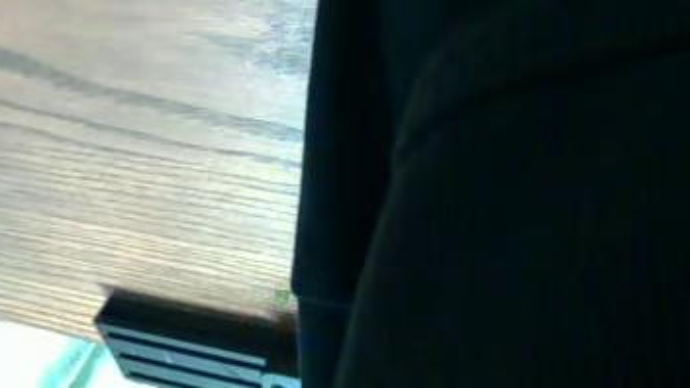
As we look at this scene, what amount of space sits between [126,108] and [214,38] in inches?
2.33

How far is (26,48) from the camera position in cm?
25.9

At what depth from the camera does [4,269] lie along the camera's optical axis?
0.382 metres

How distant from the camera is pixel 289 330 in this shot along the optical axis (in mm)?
336

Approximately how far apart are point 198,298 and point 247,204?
88 mm

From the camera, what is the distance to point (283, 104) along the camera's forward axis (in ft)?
0.789

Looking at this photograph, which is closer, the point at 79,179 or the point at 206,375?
the point at 79,179

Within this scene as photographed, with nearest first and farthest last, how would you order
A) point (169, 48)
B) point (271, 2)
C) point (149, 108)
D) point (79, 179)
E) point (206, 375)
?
point (271, 2), point (169, 48), point (149, 108), point (79, 179), point (206, 375)

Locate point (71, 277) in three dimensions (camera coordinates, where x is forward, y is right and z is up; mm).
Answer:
(366, -156, -48)

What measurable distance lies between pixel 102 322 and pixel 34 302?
0.072 m

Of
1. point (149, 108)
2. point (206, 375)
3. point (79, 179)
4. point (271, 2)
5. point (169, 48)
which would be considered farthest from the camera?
point (206, 375)

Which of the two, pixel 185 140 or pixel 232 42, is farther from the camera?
pixel 185 140

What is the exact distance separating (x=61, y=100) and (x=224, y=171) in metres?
0.073

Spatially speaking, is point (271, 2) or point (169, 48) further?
point (169, 48)

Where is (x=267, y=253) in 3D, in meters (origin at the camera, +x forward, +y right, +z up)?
(0.301, -0.036, -0.029)

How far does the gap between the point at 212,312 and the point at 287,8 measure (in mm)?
191

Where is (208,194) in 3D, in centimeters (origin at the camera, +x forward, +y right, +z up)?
(28.6, -6.0, -0.1)

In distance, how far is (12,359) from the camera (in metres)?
0.812

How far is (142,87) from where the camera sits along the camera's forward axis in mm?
255

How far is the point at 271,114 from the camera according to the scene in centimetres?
24.6

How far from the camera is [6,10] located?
24.9cm

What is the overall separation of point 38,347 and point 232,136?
0.726 metres

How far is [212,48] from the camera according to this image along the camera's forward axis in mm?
233
